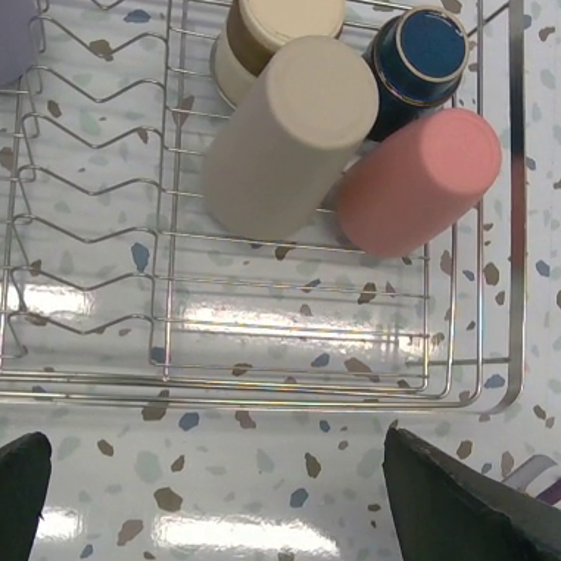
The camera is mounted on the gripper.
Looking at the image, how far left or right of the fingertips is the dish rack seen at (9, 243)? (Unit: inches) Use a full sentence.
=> The left/right displacement of the dish rack relative to the tool tip is 6.2 in to the left.
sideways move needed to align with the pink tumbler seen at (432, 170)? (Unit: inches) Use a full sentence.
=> For the fingers to line up with the pink tumbler seen at (432, 170), the hand should shift 4.4 in to the right.
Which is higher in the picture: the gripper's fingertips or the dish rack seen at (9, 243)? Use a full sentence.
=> The dish rack seen at (9, 243) is higher in the picture.
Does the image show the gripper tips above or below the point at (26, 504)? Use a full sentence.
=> In the image, the gripper tips are above the point at (26, 504).
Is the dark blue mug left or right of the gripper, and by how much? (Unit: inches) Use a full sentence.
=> The sideways correction needed to align the end effector with the dark blue mug is 4.5 in to the right.
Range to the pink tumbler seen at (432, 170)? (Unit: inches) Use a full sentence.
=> In camera coordinates, the pink tumbler seen at (432, 170) has a depth of 12.6 in.
